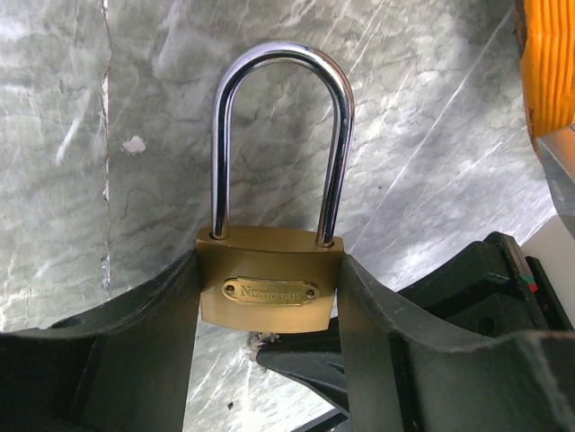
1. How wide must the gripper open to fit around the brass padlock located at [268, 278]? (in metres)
roughly 0.046 metres
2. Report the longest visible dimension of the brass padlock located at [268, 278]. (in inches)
Around 4.3 inches, longest side.
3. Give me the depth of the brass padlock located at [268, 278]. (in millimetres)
About 137 millimetres from the camera.
